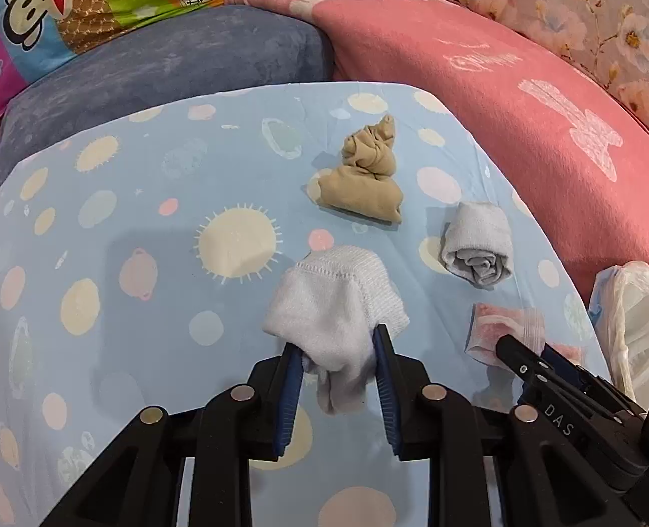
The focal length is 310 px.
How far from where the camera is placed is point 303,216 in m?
0.243

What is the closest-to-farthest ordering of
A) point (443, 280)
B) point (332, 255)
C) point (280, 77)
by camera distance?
point (332, 255), point (443, 280), point (280, 77)

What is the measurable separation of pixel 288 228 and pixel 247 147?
10.7 centimetres

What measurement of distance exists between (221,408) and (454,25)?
2.562 feet

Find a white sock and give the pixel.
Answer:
(331, 309)

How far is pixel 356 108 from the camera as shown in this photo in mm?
330

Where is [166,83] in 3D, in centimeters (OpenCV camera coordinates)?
(-26.2, -28.9, 39.3)

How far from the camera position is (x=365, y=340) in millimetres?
112

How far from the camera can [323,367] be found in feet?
0.357

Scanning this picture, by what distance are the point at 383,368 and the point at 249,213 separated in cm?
18.2

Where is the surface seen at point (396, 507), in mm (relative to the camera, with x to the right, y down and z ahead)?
(43, 154, 145)

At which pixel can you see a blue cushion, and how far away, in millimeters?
(161, 64), 404 millimeters

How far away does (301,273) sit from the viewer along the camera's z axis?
12.3 centimetres

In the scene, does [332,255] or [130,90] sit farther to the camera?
[130,90]

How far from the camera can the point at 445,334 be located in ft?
0.671

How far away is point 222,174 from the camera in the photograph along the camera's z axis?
26.0cm

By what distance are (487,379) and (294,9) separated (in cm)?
75.1

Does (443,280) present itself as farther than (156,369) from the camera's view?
Yes

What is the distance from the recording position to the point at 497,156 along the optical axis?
381mm
